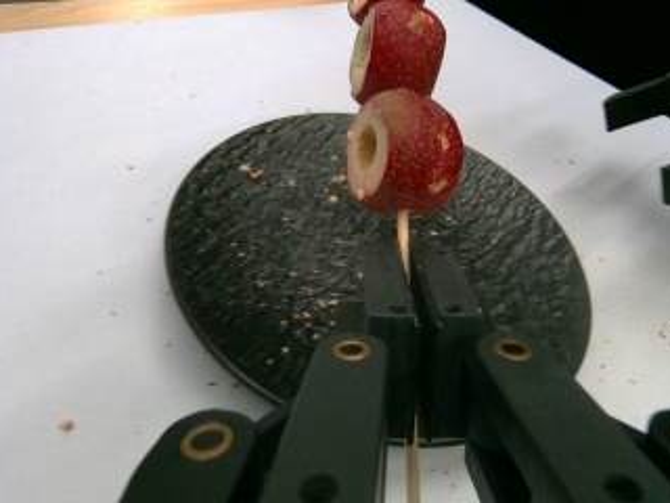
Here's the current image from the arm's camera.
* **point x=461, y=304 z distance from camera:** 3.1 in
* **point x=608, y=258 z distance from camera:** 10.9 in
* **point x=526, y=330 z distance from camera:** 8.2 in
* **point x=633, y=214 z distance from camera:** 12.5 in
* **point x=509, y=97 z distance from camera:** 16.2 in
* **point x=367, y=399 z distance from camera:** 2.4 in
